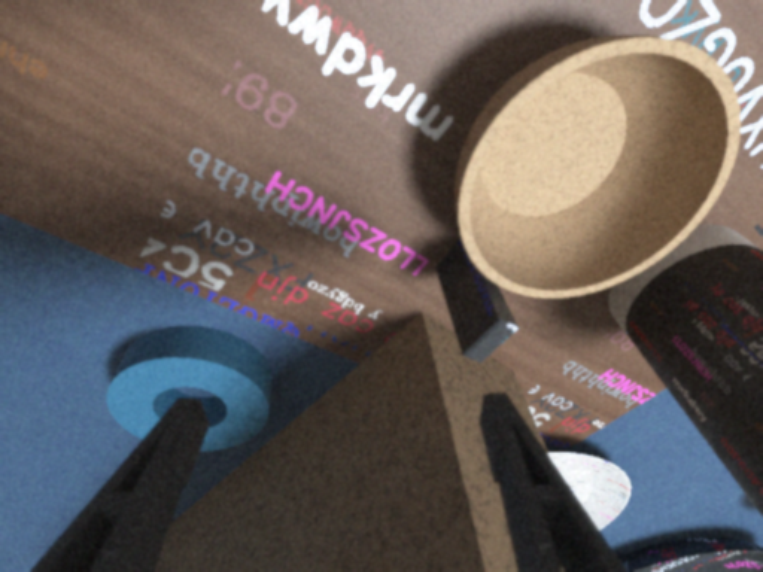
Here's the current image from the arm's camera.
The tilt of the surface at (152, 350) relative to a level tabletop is 90°.
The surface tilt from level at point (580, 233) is 63°.
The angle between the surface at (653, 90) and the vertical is 27°.
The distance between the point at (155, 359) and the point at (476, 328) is 12.8 centimetres.
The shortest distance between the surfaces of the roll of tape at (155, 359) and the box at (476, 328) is 9.1 centimetres.
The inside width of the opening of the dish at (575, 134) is 7.4 centimetres.
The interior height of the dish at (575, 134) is 3.2 centimetres.
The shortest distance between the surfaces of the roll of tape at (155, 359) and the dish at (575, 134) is 11.0 centimetres.
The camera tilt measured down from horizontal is 51°.
